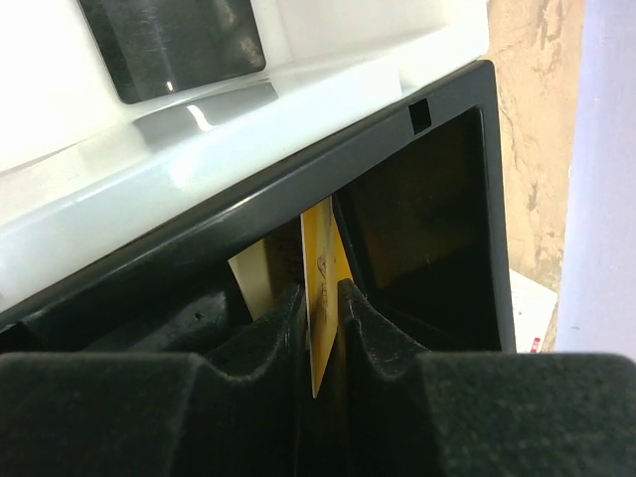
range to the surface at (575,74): 12.3in
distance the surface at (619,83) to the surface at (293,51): 12.7in
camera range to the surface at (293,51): 5.7in
